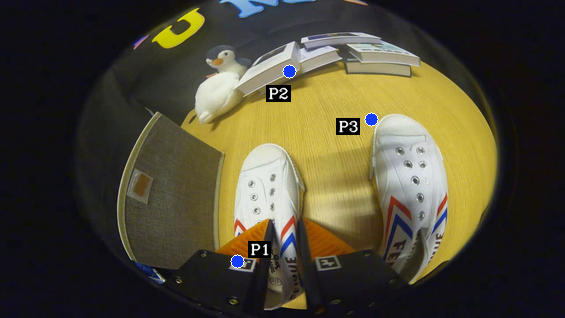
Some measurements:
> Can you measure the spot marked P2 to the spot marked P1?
My estimate is 13.1 in.
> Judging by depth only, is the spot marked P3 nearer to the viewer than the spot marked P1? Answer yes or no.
no
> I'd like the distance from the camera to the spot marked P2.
Maybe 9.3 in.
